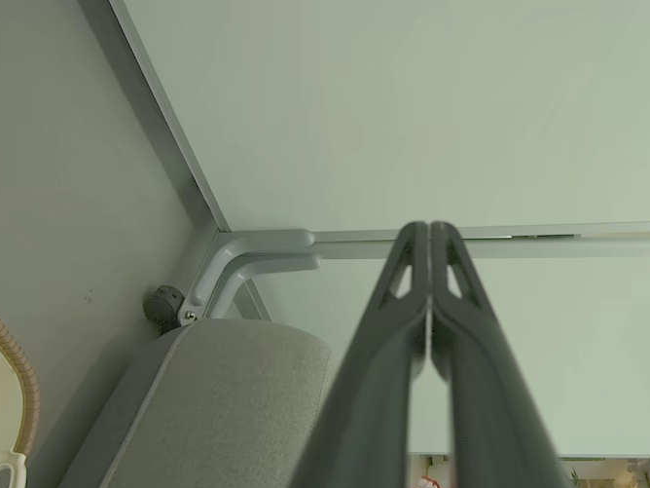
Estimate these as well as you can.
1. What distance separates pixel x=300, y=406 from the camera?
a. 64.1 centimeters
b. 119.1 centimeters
a.
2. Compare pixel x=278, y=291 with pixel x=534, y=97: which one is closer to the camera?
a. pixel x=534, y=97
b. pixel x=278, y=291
a.
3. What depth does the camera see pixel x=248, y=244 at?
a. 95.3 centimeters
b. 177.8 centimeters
a.
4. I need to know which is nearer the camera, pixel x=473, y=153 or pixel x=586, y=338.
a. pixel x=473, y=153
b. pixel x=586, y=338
a.
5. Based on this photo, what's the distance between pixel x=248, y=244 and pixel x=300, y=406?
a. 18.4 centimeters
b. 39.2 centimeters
b.
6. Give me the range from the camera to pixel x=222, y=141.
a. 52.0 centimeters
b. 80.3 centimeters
b.
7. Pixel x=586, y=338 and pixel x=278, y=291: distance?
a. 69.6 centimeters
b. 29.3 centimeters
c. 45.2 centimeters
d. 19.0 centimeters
a.
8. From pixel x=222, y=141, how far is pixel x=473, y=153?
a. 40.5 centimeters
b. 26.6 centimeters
a.
